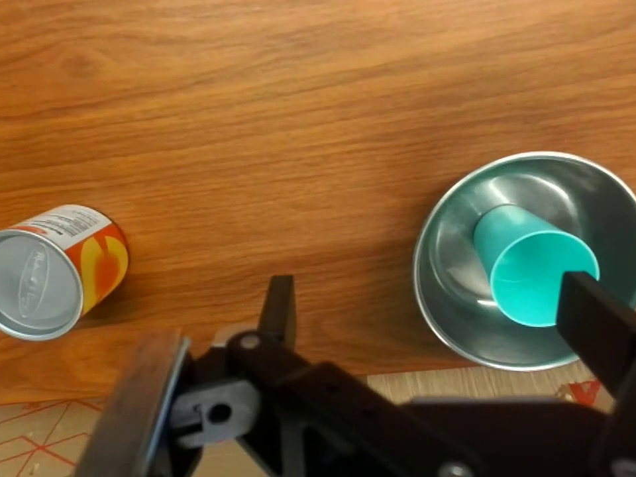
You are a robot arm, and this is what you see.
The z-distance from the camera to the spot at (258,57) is 0.285m.
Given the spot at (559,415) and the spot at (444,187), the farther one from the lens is the spot at (444,187).
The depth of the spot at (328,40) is 0.278m.
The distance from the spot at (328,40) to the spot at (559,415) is 0.241m.
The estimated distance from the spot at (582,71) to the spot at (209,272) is 0.257m.
